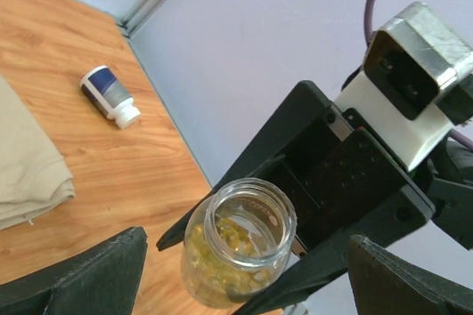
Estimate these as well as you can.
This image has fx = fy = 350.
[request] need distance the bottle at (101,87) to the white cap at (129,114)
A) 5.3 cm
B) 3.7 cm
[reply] A
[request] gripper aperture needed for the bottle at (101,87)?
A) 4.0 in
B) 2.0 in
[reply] B
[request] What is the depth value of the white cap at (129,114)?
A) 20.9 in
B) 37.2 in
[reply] A
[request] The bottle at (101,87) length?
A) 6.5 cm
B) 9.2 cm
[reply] B
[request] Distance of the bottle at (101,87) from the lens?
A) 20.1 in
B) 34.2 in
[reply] A
